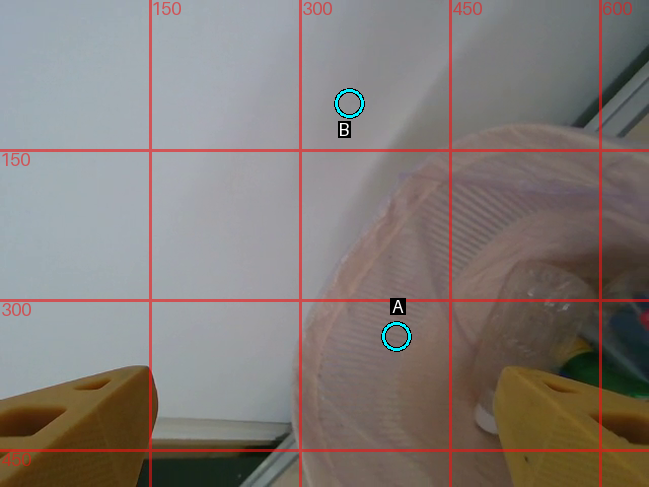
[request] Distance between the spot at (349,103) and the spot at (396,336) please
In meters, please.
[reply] 0.248 metres.
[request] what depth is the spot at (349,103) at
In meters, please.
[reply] 0.428 metres.
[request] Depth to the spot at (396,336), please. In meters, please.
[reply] 0.331 metres.
